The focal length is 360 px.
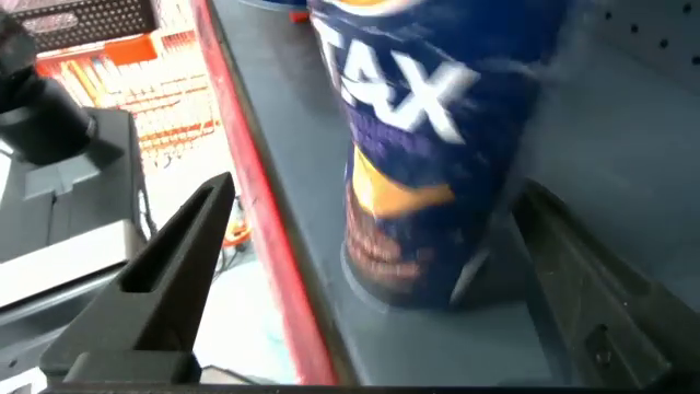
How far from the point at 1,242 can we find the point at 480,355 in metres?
0.441

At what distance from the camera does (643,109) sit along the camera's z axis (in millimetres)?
262

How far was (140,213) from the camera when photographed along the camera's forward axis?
38.1cm

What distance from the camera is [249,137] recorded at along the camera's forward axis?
0.272 metres

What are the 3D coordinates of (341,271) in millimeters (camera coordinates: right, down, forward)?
(-5, 42, 198)

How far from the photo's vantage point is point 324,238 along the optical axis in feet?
0.694

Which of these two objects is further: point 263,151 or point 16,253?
point 16,253

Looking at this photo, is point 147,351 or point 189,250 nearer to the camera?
point 147,351

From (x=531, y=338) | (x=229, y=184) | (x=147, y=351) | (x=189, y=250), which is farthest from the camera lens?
(x=531, y=338)

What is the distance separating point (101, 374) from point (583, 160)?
0.272m

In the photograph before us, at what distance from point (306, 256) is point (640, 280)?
15.6cm

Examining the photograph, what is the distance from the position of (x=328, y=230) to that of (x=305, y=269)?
28mm

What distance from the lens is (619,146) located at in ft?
0.801

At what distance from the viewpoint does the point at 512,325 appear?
0.176 m

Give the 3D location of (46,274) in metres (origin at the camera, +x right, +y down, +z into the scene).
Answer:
(-0.278, 0.071, 0.323)

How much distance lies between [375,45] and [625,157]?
0.235 metres

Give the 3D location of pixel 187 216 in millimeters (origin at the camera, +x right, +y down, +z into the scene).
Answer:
(-44, 5, 97)

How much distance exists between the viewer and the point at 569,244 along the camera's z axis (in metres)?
0.089

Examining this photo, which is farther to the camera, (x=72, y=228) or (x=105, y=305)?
(x=72, y=228)

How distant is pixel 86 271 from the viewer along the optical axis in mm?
322

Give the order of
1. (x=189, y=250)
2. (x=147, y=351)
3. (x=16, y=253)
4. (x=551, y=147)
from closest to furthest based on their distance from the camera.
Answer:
(x=147, y=351) < (x=189, y=250) < (x=551, y=147) < (x=16, y=253)

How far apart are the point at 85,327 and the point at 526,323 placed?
0.179 meters

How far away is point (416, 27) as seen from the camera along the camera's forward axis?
7.7 cm
